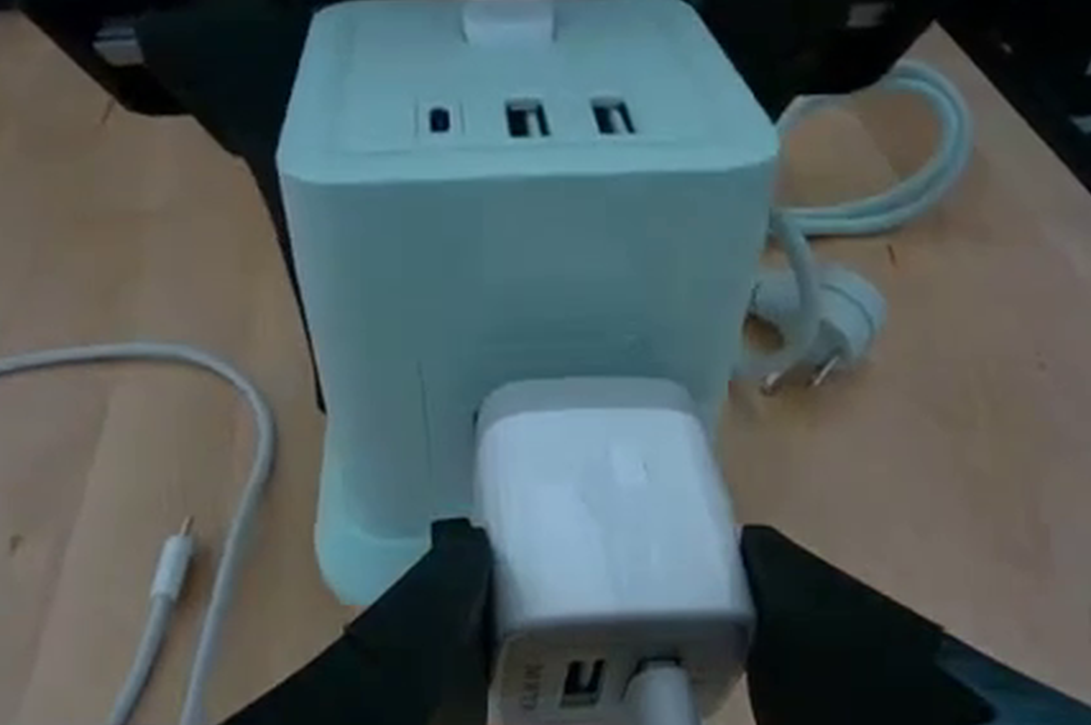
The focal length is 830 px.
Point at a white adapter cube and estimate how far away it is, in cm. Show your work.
Location: (606, 514)
Opposite edges: (497, 560), (736, 545)
Size in the image = √((736 - 497)² + (560 - 545)²) = 239 px
Real size ≈ 2.8 cm
Distance = focal length · real size / size in the image = 830 · 2.8 / 239 = 9.7 cm
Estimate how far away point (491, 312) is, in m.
0.11
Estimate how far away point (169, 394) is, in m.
0.27
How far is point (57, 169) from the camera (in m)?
0.36
